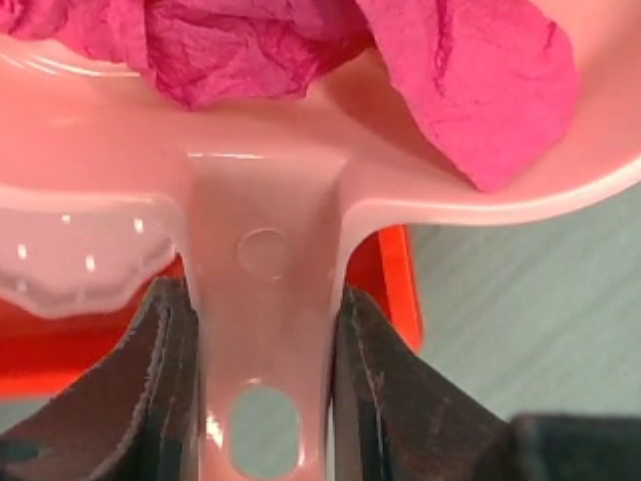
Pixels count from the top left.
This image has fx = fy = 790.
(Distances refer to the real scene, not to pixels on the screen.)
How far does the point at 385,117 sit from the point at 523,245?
32.9 centimeters
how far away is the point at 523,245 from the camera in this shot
44.3 centimeters
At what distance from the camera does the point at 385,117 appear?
13.1 centimeters
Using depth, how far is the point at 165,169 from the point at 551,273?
35.5 centimeters
